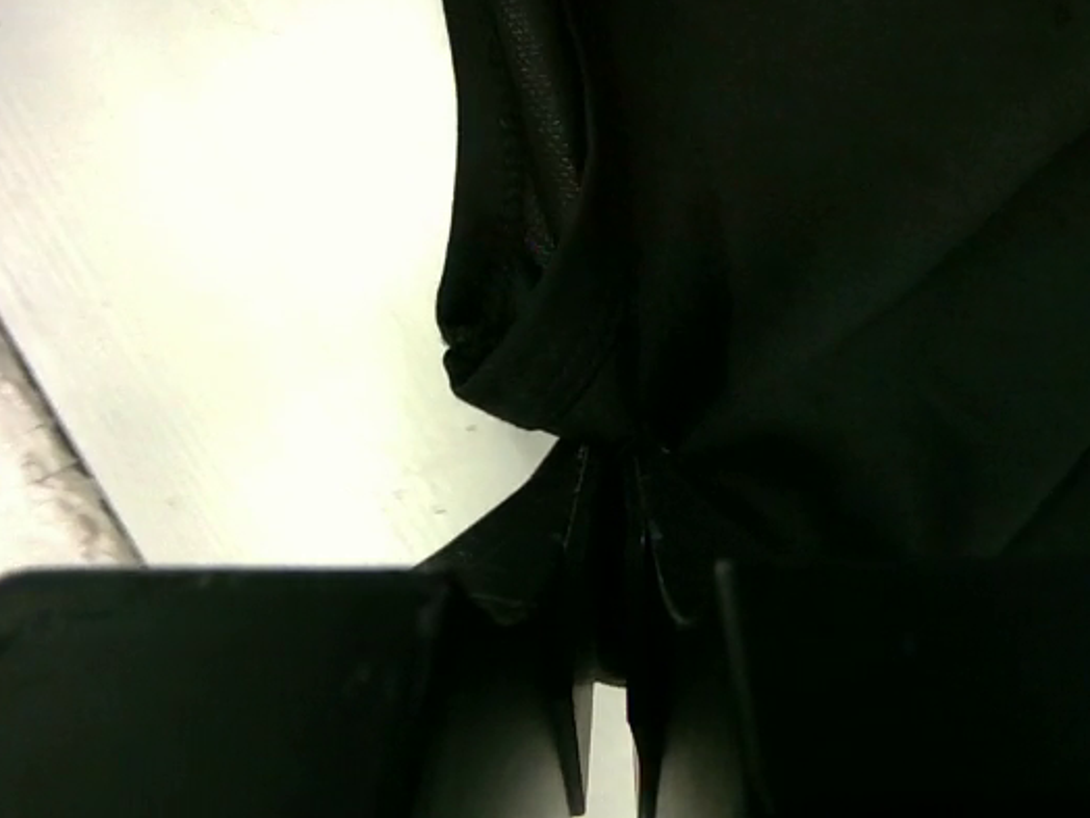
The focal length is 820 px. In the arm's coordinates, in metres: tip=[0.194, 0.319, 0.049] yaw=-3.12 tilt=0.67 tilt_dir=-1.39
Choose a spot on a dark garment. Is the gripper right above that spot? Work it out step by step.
Dark garment: at (870, 180)
Spot straight below the gripper: (630, 389)
Offset right in the image ~ 0.049 m
Offset up in the image ~ 0.045 m
Image right, in the arm's axes = (cos(yaw), sin(yaw)) = (cos(-3.12), sin(-3.12)) = (-1.000, -0.022)
Image up, in the arm's axes = (-sin(yaw), cos(yaw)) = (0.022, -1.000)
Move = offset right * image right + offset up * image up = 0.049 * (-1.000, -0.022) + 0.045 * (0.022, -1.000) = (-0.048, -0.046) m
Target = tip + move = (0.194, 0.319) + (-0.048, -0.046) = (0.146, 0.273) m
Length of the move = sqrt((-0.048)**2 + (-0.046)**2) = 0.066 m
Lined up (within 0.02 m)? 0.066 >= 0.02, so no
